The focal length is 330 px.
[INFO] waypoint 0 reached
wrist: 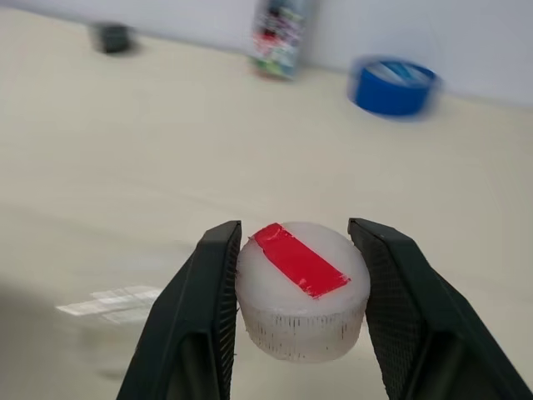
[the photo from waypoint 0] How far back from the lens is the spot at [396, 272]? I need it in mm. Estimated at 70 millimeters.
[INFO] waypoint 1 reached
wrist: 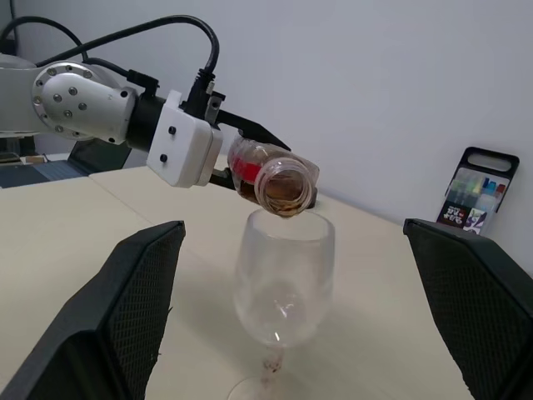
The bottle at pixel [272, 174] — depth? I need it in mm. About 212 millimeters from the camera.
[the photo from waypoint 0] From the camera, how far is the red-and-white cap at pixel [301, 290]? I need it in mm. It's 76 millimeters away.
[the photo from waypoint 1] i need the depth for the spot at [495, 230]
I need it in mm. About 547 millimeters from the camera.
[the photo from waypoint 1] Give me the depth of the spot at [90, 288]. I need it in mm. 63 millimeters.
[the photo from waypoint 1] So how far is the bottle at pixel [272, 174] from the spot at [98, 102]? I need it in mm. About 137 millimeters.
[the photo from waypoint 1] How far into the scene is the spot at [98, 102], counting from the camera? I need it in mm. 233 millimeters, roughly.
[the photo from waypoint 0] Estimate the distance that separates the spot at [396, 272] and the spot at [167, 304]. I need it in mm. It's about 48 millimeters.
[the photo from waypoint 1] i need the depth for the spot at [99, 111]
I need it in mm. I'd say 235 millimeters.
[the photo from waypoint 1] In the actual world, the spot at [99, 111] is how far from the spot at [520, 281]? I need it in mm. My estimate is 254 millimeters.
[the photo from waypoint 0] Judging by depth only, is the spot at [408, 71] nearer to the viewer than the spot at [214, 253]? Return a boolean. false
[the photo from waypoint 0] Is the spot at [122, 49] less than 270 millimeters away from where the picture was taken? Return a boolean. false
